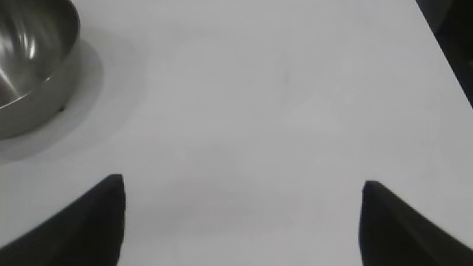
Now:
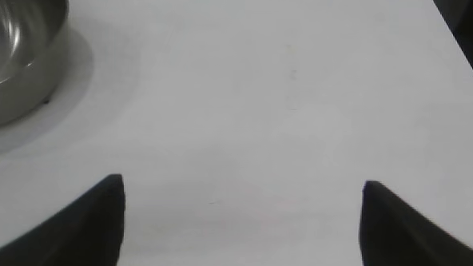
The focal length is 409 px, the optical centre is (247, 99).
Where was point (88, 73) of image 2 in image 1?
[98, 81]
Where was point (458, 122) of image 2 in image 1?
[434, 119]
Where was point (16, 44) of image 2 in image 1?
[32, 55]
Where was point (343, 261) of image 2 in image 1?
[329, 245]
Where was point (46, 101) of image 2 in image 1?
[61, 109]
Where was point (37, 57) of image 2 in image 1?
[55, 71]
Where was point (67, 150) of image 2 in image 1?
[83, 153]
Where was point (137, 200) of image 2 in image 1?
[147, 196]
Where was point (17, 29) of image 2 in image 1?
[32, 42]
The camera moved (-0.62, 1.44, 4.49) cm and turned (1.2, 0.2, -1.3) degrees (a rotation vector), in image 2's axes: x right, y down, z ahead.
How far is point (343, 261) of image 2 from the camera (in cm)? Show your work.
Match in image 1: (329, 245)
Lens distortion: small
With the camera's turn undone = (329, 245) rotated by (-1.2, -0.2, 1.3) degrees = (325, 256)
Disparity in x = 325 - 343 = -18 px
Pixels from centre = 325 - 247 = 78 px
Depth = (focal length · move right - pixels from centre · move ahead) / disparity = (409 · (-0.62) - 78 · 4.49) / (-18) = (-253.58 - 350.22) / (-18) = -603.8 / (-18) = 33.5 cm
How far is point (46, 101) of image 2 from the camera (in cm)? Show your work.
Match in image 1: (61, 109)
Lens distortion: small
With the camera's turn undone = (61, 109) rotated by (-1.2, -0.2, 1.3) degrees = (59, 113)
Disparity in x = 59 - 46 = 13 px
Pixels from centre = 59 - 247 = -188 px
Depth = (focal length · move right - pixels from centre · move ahead) / disparity = (409 · (-0.62) - (-188) · 4.49) / 13 = (-253.58 - (-844.12)) / 13 = 590.54 / 13 = 45.4 cm
